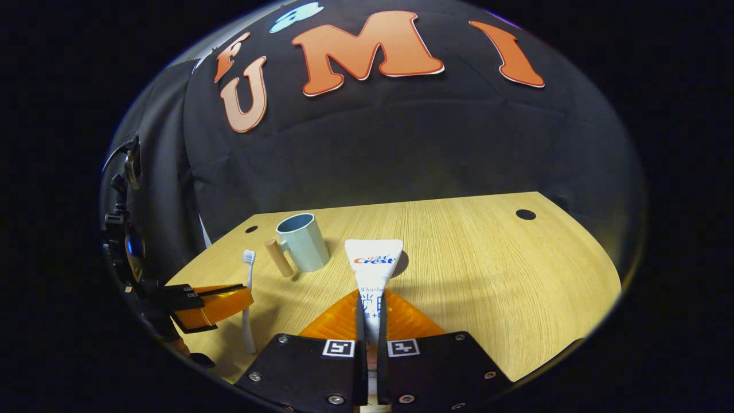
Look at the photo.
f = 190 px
Operator: I need to know: is point [493, 240] nearer the camera than point [244, 102] is? Return a boolean.
Robot: true
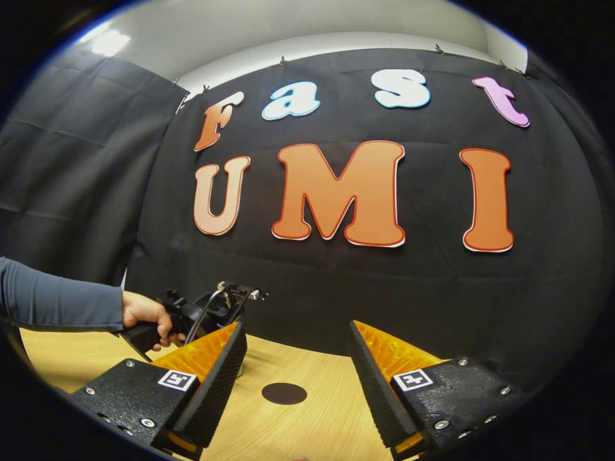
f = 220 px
Operator: I need to know: is point [401, 144] nearer the camera than point [364, 74] is? Return a boolean.
Robot: true
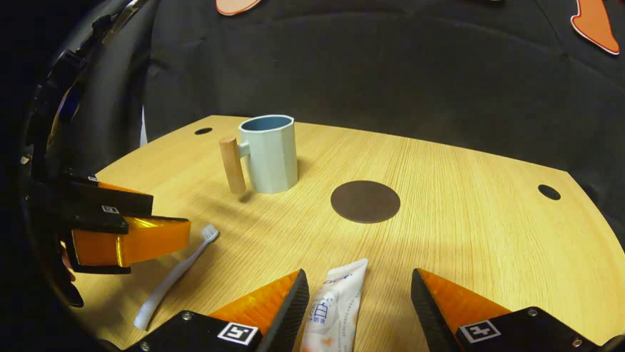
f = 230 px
Operator: I need to know: is point [331, 24] nearer the camera than point [416, 256] is? Return a boolean.
Robot: false
